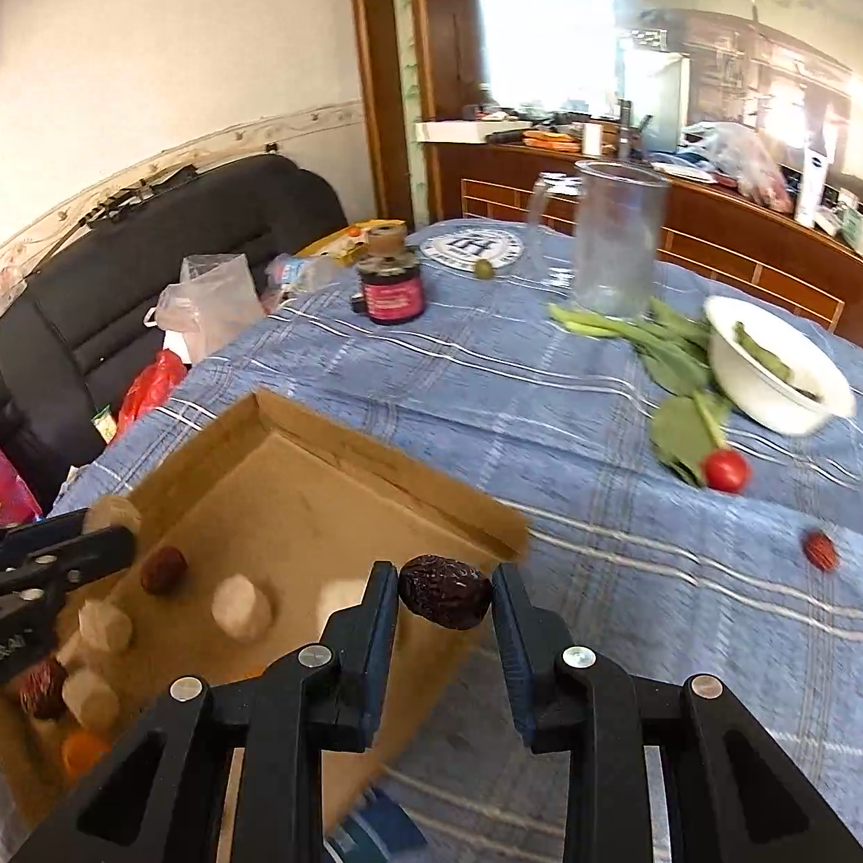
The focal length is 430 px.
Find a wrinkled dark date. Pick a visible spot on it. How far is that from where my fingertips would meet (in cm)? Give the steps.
Where the fingertips would meet: at (443, 580), depth ≈ 12.9 cm
Wrinkled dark date: at (446, 591), depth ≈ 11.1 cm
Ahead = object depth - fingertip depth = 11.1 - 12.9 = -1.8 cm
Right of the fingertips ≈ 0.1 cm
Down from the fingertips ≈ -0.2 cm
Distance = sqrt(ahead^2 + right^2 + down^2) = sqrt((-1.8)^2 + 0.1^2 + (-0.2)^2) = 1.8 cm
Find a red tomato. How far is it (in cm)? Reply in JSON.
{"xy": [725, 469], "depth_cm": 21.9}
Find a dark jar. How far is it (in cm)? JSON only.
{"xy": [391, 287], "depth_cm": 35.1}
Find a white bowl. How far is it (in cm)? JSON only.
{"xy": [775, 384], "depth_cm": 22.1}
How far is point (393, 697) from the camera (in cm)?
17.0
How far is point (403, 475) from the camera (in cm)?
22.1
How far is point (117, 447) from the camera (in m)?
0.286
